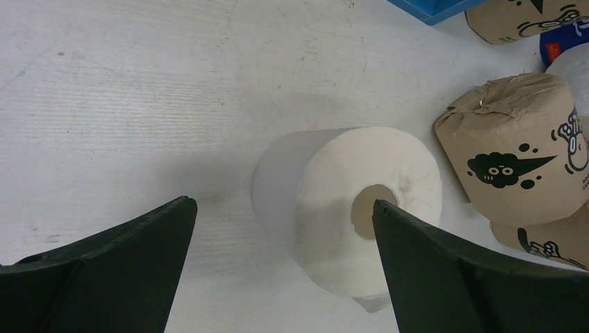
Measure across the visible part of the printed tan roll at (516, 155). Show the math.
Real size ≈ 14.5 cm
Endpoints: (493, 80), (537, 223)
Size in pixels = √((537 − 493)² + (223 − 80)²) = 150 px
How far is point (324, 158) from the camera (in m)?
0.17
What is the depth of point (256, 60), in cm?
25.5
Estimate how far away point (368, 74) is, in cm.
29.3
